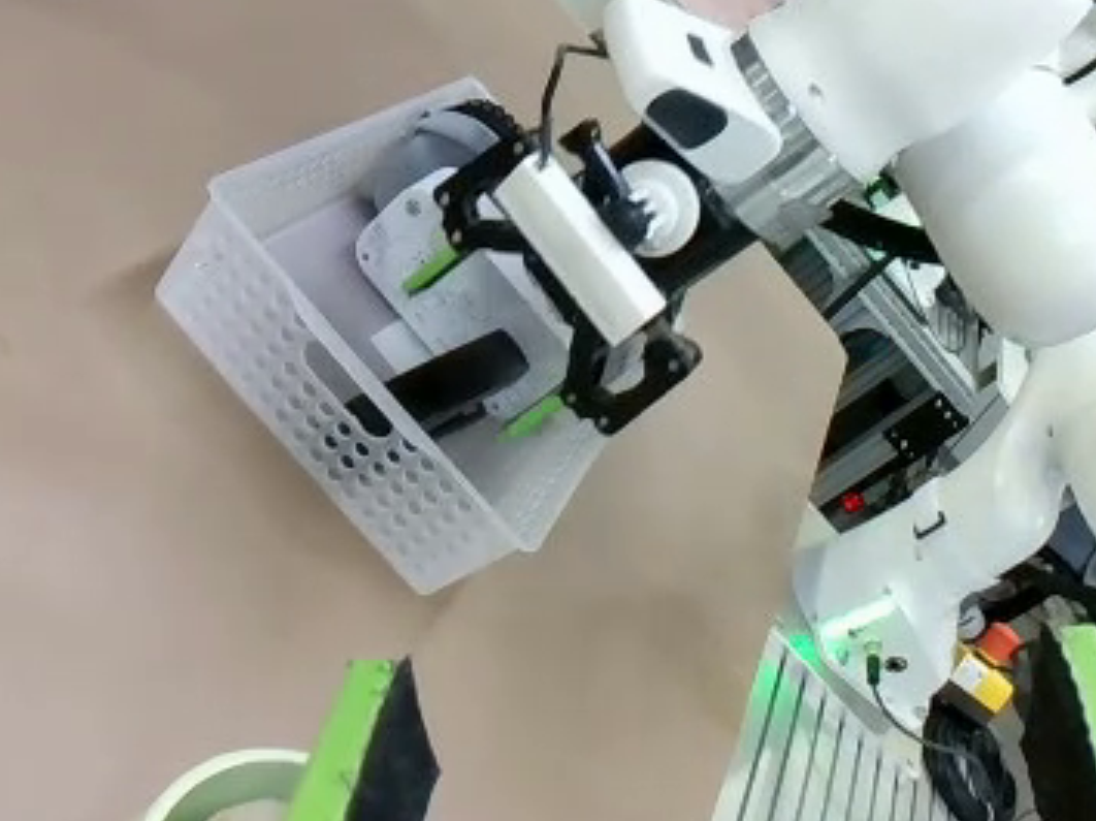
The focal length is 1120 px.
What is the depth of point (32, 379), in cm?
41.1
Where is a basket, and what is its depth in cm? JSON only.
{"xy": [264, 289], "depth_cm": 46.0}
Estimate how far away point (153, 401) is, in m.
0.456
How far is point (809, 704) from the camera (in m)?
0.960
